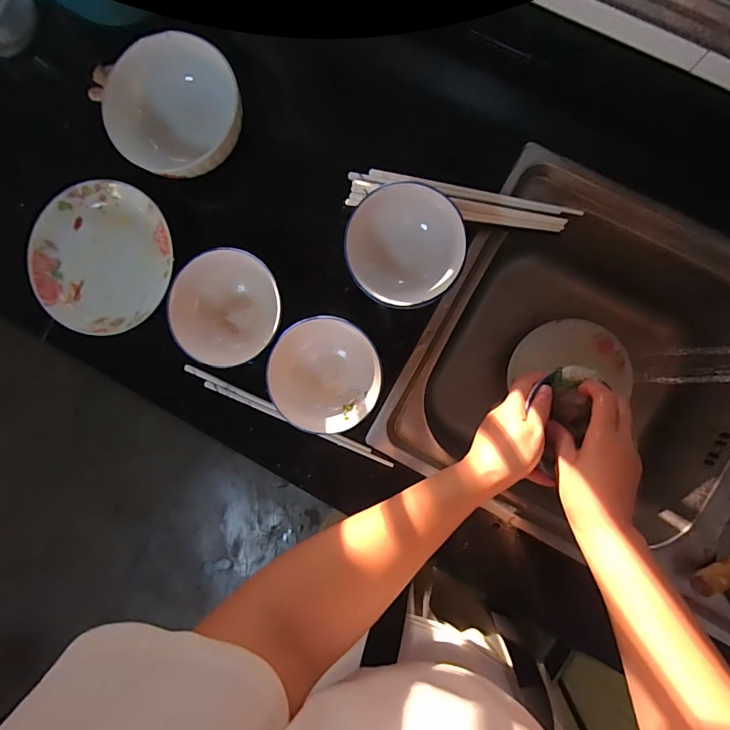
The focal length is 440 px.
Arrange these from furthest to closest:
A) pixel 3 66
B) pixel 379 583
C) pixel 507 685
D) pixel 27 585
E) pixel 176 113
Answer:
pixel 27 585 → pixel 3 66 → pixel 176 113 → pixel 507 685 → pixel 379 583

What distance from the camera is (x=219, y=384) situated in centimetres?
52.3

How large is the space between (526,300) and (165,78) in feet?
1.825

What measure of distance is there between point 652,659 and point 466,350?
42.6cm

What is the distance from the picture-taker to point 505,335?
0.689 metres

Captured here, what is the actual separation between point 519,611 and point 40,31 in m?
0.920

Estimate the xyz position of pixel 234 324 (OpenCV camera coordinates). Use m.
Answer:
(-0.155, -0.048, 0.520)

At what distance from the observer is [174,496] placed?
4.472 feet

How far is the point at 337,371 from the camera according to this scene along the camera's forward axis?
503mm

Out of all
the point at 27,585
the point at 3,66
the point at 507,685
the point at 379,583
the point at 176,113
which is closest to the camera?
the point at 379,583

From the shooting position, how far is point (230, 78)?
1.550 ft

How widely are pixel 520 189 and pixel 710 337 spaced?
33.5cm

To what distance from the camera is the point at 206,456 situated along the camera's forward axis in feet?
4.506

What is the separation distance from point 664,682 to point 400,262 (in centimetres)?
40.6

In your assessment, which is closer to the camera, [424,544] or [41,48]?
[424,544]

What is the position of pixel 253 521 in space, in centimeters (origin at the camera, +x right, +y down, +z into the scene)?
(-34.0, 47.7, 132.9)

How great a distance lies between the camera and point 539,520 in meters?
0.508

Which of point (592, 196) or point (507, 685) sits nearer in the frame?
point (507, 685)

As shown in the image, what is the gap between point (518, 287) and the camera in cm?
66.4

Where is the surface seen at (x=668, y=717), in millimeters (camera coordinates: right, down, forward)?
(207, 241, 298)

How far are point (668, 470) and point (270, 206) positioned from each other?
64.7cm

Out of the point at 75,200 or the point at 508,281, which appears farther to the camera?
the point at 508,281

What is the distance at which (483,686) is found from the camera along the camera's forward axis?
1.075 feet
